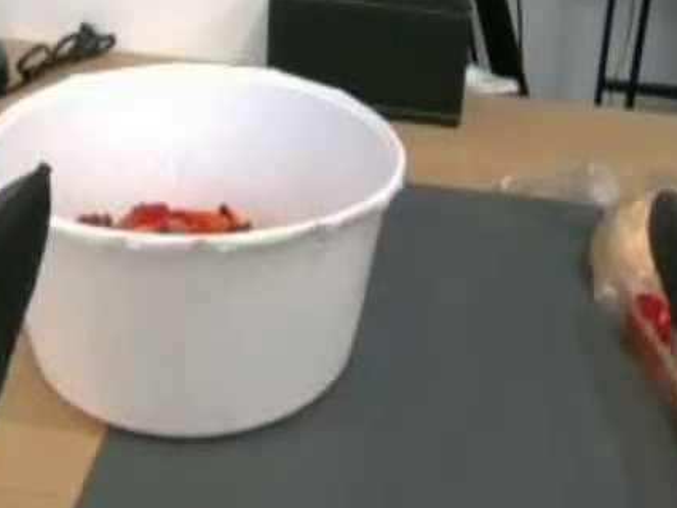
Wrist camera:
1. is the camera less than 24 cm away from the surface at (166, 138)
No
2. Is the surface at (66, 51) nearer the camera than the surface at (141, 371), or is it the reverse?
The surface at (141, 371)
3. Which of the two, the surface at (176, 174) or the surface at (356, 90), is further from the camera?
The surface at (356, 90)
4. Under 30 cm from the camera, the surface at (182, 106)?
No
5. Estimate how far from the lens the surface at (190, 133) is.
About 51.7 cm
